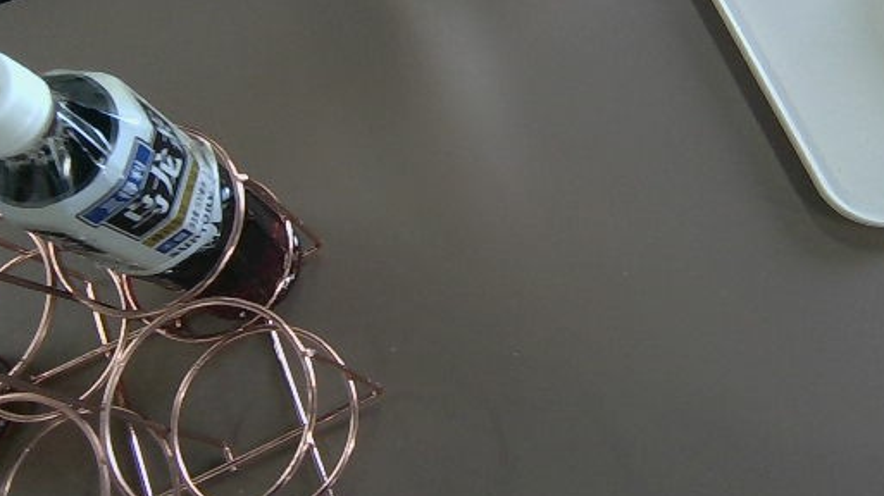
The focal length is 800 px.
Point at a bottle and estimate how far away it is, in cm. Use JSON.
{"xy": [88, 167], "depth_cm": 27.6}
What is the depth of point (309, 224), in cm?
45.3
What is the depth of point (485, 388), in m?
0.413
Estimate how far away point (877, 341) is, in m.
0.403
